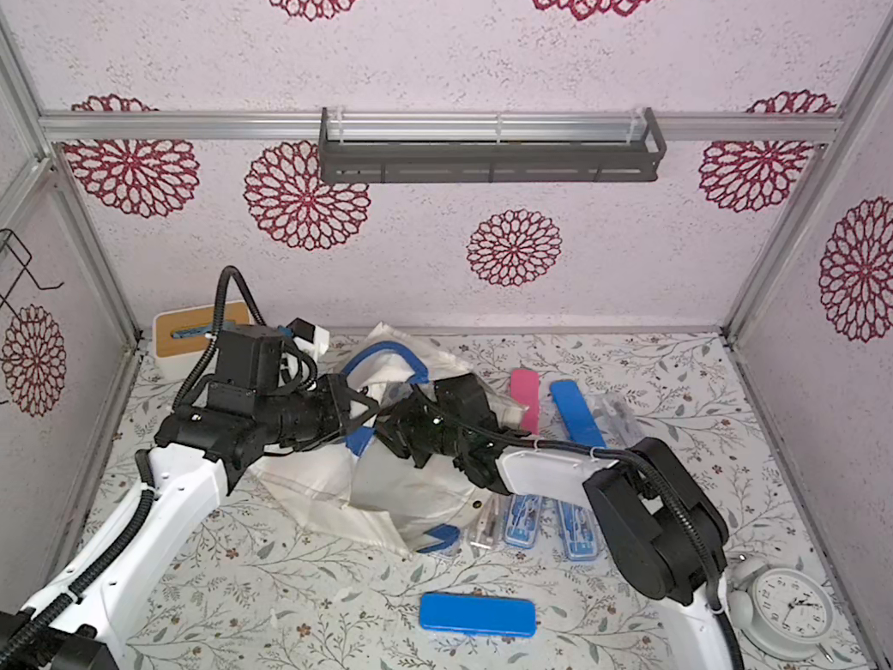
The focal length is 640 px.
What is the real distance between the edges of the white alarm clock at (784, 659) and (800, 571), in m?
0.121
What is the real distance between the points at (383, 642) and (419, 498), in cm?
21.0
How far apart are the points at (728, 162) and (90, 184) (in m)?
1.027
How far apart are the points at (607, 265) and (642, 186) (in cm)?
16.8
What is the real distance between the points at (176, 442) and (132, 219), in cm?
67.6
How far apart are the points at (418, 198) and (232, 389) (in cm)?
58.3
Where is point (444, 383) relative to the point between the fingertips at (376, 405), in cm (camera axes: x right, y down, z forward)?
8.8, -2.9, 4.6
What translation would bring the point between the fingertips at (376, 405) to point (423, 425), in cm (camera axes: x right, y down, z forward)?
6.1, 3.1, 9.9
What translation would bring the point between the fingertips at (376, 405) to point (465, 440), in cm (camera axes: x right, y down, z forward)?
11.3, 4.5, 2.2
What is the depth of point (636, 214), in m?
1.098
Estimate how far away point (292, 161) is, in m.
1.012
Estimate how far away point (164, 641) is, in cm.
87.1
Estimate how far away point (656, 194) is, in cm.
106.7
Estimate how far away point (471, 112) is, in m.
0.944
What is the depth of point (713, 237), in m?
1.130
